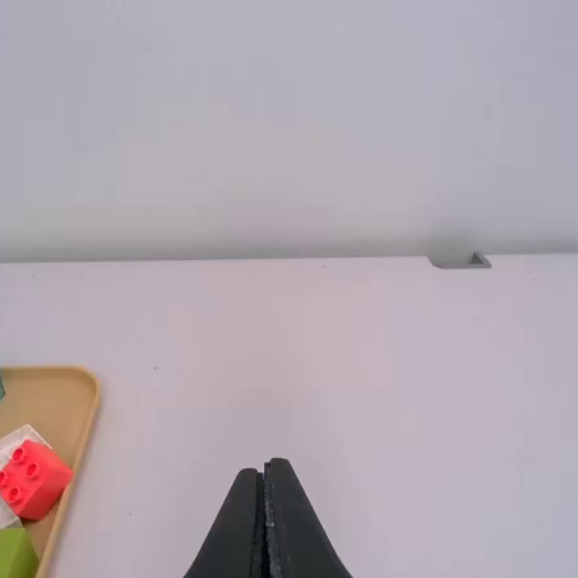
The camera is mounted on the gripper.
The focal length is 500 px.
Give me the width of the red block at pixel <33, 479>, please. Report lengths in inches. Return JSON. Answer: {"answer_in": 1.4}
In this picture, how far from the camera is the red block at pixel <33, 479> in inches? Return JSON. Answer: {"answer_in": 11.2}
